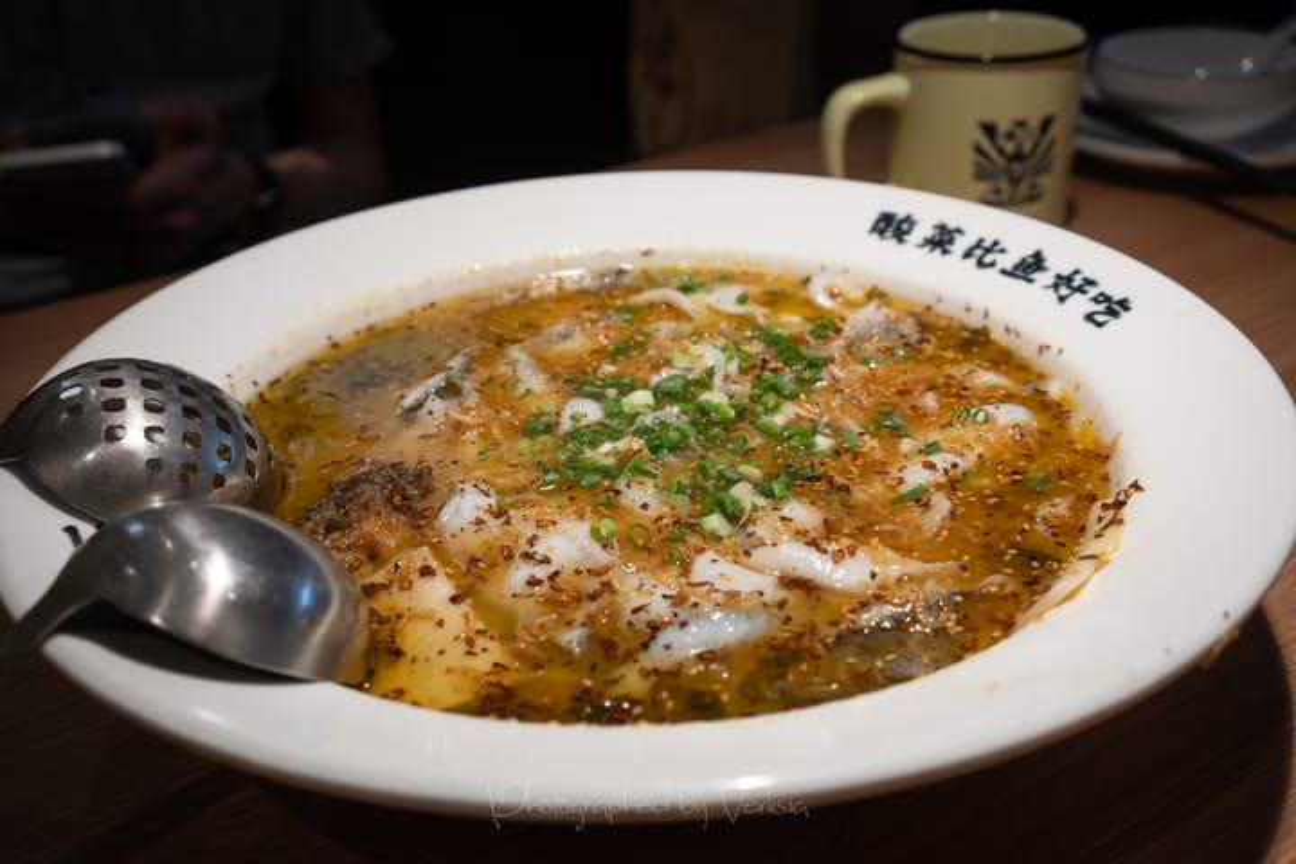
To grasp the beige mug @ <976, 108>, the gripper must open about 3.2 inches.
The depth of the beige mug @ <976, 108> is 28.2 inches.
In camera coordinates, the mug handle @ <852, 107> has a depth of 29.2 inches.
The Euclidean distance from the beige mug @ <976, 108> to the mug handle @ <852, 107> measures 2.2 inches.
